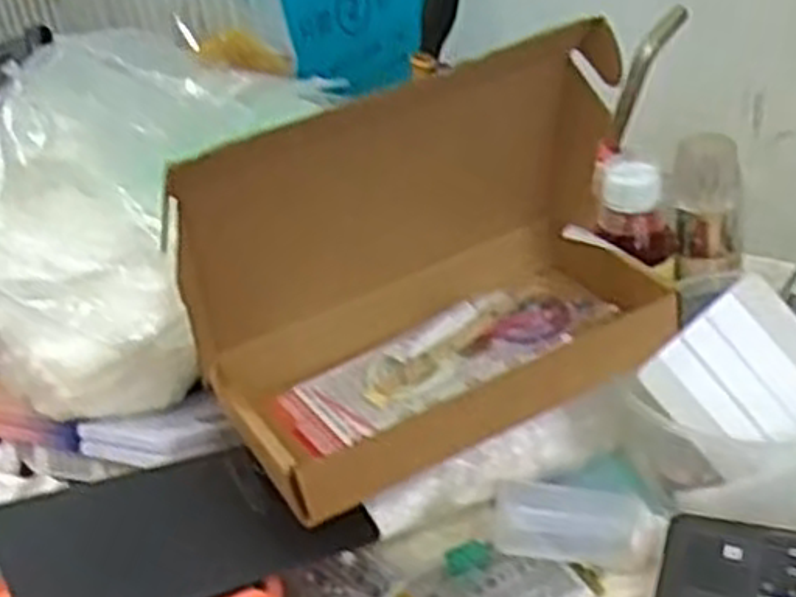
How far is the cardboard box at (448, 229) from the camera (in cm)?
49.4
